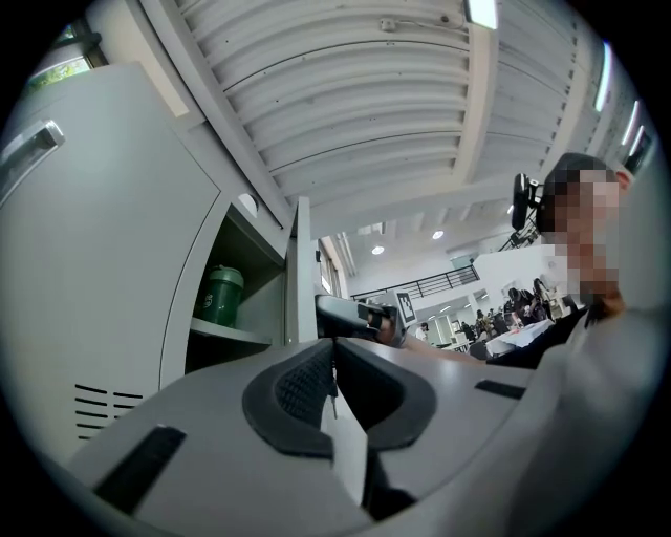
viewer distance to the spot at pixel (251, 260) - 0.4m
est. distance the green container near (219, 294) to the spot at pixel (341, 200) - 1.4m
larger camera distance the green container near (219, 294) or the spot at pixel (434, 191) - the spot at pixel (434, 191)
